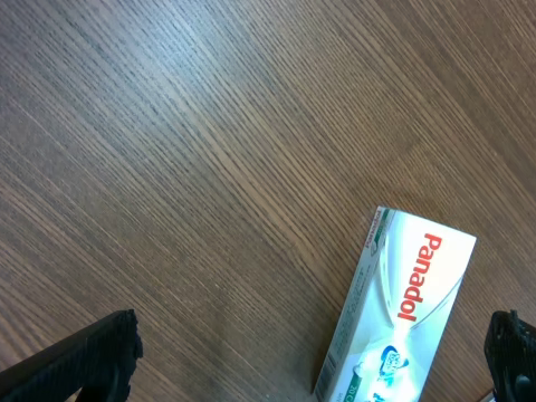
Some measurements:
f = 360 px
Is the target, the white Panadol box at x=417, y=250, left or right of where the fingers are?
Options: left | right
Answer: right
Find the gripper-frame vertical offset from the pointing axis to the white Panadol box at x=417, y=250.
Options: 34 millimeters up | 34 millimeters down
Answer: 34 millimeters down
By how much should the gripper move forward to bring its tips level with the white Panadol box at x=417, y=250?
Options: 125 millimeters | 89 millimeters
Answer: 89 millimeters
